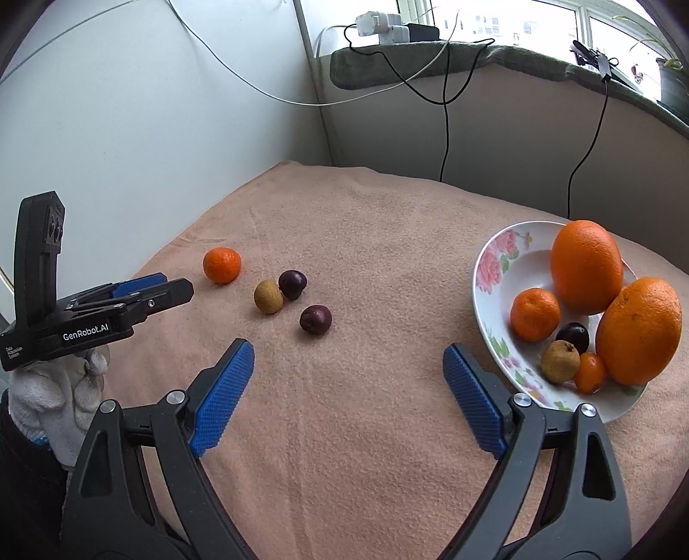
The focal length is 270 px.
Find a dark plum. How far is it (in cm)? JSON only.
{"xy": [293, 281], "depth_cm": 22.2}
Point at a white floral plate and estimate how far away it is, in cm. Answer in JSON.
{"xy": [513, 263], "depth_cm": 18.5}
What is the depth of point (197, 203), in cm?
34.6
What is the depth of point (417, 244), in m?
0.25
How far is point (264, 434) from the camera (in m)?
0.14
